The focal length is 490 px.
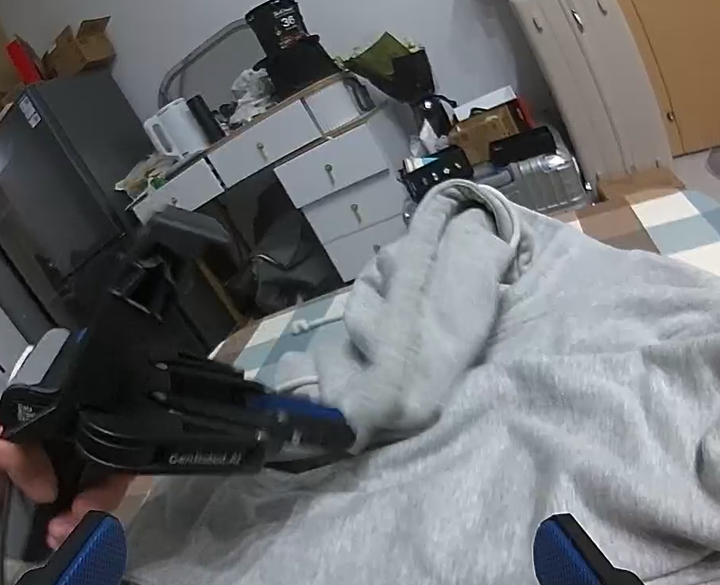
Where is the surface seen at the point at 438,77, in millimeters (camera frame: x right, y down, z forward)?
(278, -766, 1608)

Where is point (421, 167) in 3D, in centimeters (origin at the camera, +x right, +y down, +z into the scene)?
(14.7, -30.1, 114.5)

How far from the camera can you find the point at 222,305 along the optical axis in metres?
1.922

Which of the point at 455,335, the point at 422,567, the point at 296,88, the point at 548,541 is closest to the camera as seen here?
the point at 548,541

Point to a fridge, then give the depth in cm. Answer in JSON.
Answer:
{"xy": [55, 164], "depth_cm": 163.4}

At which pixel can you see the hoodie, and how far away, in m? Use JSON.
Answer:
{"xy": [595, 426], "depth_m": 0.222}

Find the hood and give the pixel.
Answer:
[444,237]

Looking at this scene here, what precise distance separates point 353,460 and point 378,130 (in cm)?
122.6

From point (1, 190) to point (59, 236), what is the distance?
49.9 centimetres

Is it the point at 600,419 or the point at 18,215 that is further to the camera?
the point at 18,215

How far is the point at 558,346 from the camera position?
0.283 m

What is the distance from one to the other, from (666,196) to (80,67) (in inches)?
84.94

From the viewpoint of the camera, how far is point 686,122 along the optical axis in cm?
145.0

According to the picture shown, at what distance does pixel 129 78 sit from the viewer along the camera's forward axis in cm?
188.1

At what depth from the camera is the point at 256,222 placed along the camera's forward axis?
6.127 ft

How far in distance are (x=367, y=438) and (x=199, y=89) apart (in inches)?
75.23

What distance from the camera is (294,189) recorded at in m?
1.464

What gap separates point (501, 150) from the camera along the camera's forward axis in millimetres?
1112

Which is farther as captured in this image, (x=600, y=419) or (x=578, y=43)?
(x=578, y=43)

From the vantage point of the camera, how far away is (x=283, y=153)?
4.651 feet
